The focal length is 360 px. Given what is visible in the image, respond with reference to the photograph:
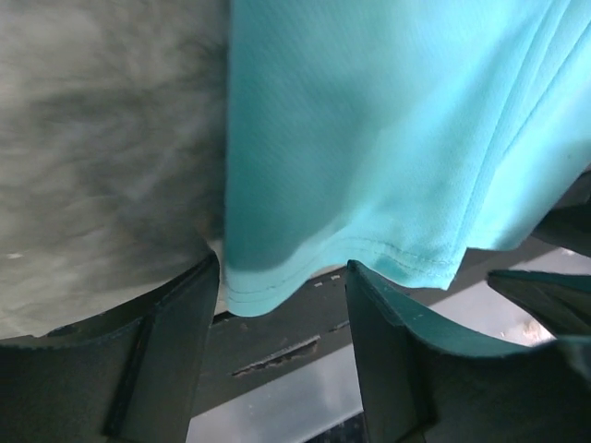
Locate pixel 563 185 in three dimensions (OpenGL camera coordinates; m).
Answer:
(0.154, 0.022, -0.205)

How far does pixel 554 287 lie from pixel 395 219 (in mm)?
104

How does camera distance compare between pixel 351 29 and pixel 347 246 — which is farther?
pixel 347 246

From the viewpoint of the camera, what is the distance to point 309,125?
10.6 centimetres

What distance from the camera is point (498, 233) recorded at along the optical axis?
0.22m

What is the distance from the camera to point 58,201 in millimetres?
99

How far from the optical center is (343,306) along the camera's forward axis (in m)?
0.24

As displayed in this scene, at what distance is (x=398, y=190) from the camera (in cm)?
15.2

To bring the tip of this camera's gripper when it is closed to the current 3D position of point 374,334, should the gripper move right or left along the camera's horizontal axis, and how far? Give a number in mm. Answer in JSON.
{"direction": "right", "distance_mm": 27}

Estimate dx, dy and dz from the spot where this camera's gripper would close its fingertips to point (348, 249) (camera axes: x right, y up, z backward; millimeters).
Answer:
(32, 5, -22)

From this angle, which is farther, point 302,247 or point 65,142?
point 302,247

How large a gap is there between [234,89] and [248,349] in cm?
16.9

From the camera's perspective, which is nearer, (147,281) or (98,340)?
(98,340)

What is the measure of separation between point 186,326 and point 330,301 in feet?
0.41

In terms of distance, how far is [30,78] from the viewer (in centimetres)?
7.5

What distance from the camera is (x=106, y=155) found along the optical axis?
95mm

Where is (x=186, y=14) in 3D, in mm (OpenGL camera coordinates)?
(-24, 46, -79)

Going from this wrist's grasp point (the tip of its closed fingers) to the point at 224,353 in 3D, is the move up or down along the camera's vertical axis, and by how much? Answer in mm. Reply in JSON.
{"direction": "down", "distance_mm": 57}

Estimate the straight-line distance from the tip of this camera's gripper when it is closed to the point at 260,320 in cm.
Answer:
6.6

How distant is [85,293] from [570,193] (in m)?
0.32

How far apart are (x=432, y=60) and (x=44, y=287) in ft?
0.48

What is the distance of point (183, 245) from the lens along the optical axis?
13.4 cm

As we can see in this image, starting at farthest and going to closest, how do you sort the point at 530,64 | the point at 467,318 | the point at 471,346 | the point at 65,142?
1. the point at 467,318
2. the point at 530,64
3. the point at 65,142
4. the point at 471,346

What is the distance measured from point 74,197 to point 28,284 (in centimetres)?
4.0

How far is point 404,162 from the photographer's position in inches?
5.64

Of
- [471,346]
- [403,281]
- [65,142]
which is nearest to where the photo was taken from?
[471,346]

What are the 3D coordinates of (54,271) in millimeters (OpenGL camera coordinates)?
(-78, -16, -116)
